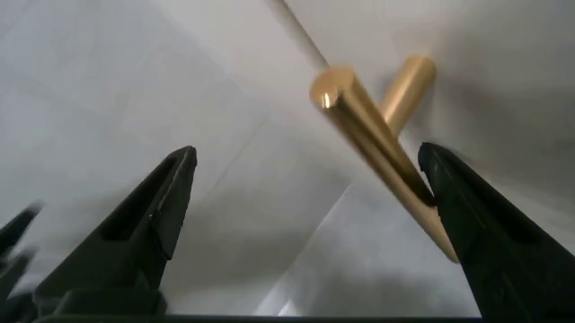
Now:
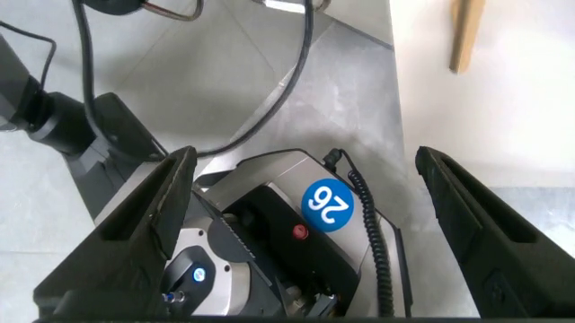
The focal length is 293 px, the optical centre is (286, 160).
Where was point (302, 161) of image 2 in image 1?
out of view
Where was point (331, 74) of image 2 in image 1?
[390, 207]
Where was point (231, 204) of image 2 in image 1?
out of view
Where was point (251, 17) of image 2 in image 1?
[296, 164]
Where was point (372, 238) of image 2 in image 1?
out of view
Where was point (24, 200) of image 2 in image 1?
out of view
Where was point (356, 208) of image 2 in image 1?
out of view
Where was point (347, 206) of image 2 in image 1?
out of view
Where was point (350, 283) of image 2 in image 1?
out of view
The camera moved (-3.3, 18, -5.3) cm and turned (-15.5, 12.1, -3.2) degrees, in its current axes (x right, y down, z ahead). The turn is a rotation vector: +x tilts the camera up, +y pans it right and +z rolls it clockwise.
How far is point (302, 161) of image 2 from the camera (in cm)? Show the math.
Match in image 1: out of view, so can't triangulate
Estimated depth ≈ 57.5 cm
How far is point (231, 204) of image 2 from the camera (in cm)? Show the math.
Match in image 1: out of view, so can't triangulate
Estimated depth ≈ 61.1 cm
